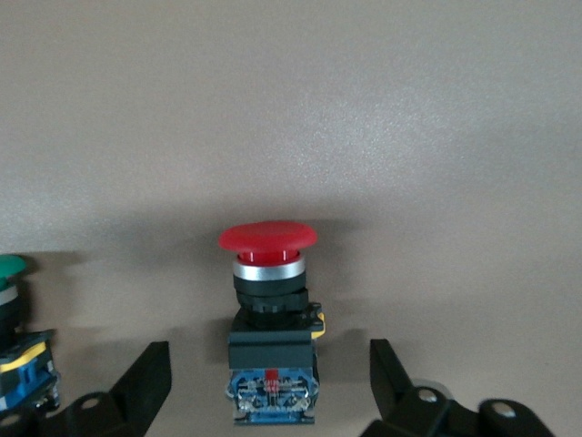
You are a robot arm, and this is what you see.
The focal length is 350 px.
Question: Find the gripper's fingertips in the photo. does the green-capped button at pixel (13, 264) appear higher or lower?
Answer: Higher.

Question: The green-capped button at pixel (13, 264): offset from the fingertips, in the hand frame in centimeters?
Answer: 11.4 cm left, 4.1 cm up, 0.3 cm back.

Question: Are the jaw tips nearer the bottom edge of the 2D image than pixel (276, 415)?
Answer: No.

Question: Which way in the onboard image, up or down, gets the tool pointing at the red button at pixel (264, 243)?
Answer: Up.

